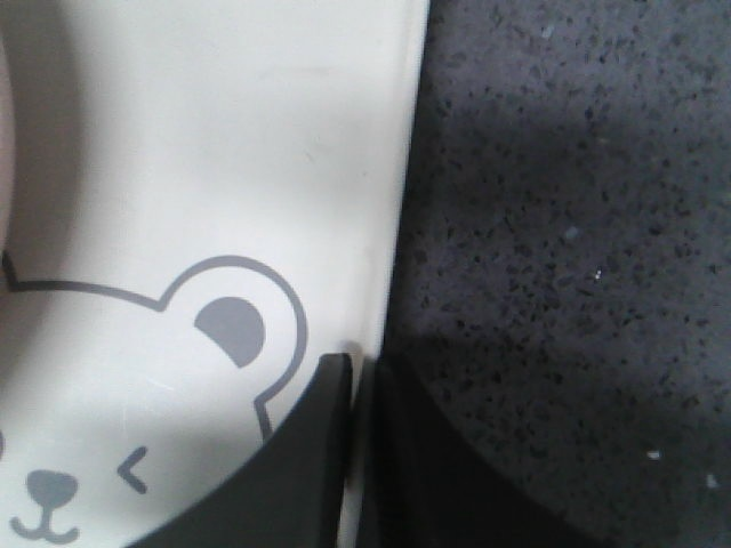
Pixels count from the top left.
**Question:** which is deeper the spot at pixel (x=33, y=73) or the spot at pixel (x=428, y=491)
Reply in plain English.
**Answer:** Ranking the spot at pixel (x=33, y=73) and the spot at pixel (x=428, y=491) by depth, the farther comes out as the spot at pixel (x=33, y=73).

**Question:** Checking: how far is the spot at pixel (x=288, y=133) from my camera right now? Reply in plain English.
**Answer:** The range from the camera to the spot at pixel (x=288, y=133) is 133 millimetres.

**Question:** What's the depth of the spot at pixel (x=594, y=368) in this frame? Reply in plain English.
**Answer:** The spot at pixel (x=594, y=368) appears at a camera distance of 133 millimetres.

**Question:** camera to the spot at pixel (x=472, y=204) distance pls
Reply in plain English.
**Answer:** Along the camera's viewing axis, the spot at pixel (x=472, y=204) is 138 millimetres out.

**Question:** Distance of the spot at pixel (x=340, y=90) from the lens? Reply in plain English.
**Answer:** The spot at pixel (x=340, y=90) is at a depth of 135 millimetres.

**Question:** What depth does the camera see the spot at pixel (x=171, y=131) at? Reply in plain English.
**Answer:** From the viewpoint of this photo, the spot at pixel (x=171, y=131) is 133 millimetres away.

